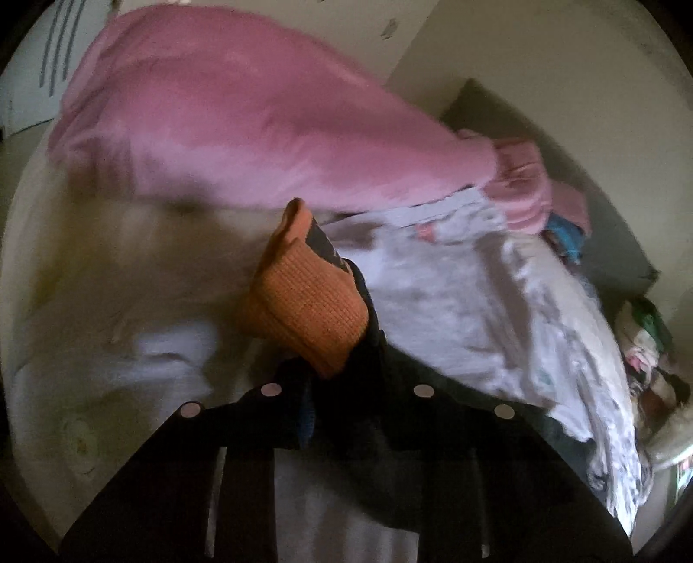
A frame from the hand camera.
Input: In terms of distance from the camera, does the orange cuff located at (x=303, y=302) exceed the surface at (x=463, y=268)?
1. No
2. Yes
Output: 1. No
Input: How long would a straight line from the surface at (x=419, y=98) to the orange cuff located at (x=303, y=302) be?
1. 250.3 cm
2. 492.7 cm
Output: 1. 250.3 cm
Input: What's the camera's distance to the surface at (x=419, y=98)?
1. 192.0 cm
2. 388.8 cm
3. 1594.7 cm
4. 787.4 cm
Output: 1. 192.0 cm
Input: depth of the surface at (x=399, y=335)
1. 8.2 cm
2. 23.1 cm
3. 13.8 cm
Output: 2. 23.1 cm
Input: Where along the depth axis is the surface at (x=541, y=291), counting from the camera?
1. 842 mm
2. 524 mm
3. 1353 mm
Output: 2. 524 mm
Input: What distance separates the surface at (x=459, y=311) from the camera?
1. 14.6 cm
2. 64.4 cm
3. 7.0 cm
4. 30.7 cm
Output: 4. 30.7 cm
